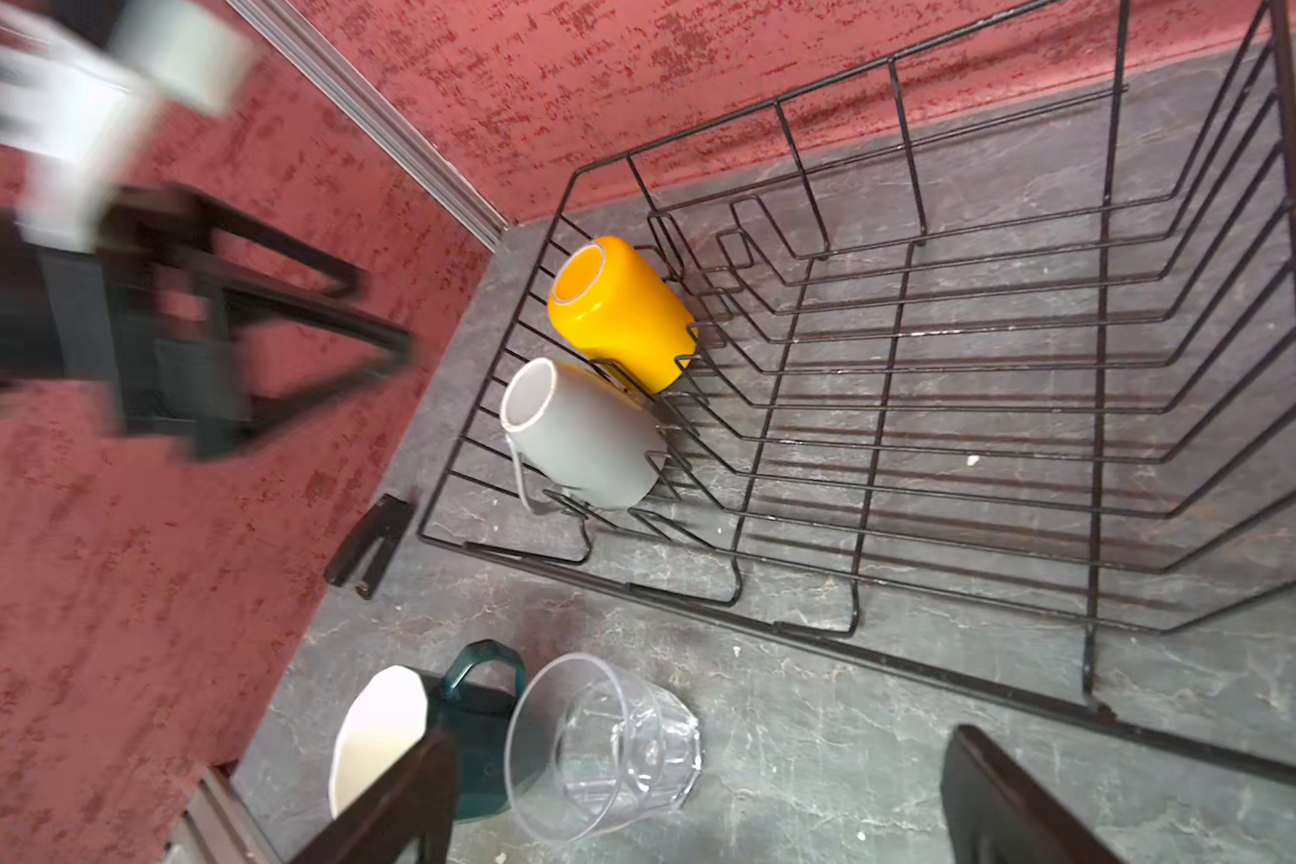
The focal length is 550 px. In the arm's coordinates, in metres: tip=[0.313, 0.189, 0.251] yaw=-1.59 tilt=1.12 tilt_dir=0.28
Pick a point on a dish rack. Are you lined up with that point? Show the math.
Dish rack: at (997, 484)
Where the gripper would land if lowered straight down: (947, 809)
Gap right in the image: about 0.063 m
Gap up in the image: about 0.149 m
Image right, in the arm's axes = (cos(yaw), sin(yaw)) = (cos(-1.59), sin(-1.59)) = (-0.019, -1.000)
Image up, in the arm's axes = (-sin(yaw), cos(yaw)) = (1.000, -0.019)
Move = gap right * image right + gap up * image up = 0.063 * (-0.019, -1.000) + 0.149 * (1.000, -0.019) = (0.148, -0.066) m
Goal = tip + move = (0.313, 0.189) + (0.148, -0.066) = (0.461, 0.123) m
Distance to move = sqrt(0.148^2 + (-0.066)^2) = 0.162 m
Lined up (within 0.02 m)? 0.162 >= 0.02, so no
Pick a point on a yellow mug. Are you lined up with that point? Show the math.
Yellow mug: at (616, 310)
Where the gripper would land if lowered straight down: (947, 809)
Gap right in the image: about -0.135 m
Gap up in the image: about 0.280 m
Image right, in the arm's axes = (cos(yaw), sin(yaw)) = (cos(-1.59), sin(-1.59)) = (-0.019, -1.000)
Image up, in the arm's axes = (-sin(yaw), cos(yaw)) = (1.000, -0.019)
Move = gap right * image right + gap up * image up = -0.135 * (-0.019, -1.000) + 0.280 * (1.000, -0.019) = (0.283, 0.130) m
Goal = tip + move = (0.313, 0.189) + (0.283, 0.130) = (0.596, 0.319) m
Distance to move = sqrt(0.283^2 + 0.130^2) = 0.311 m
Lined up (within 0.02 m)? 0.311 >= 0.02, so no
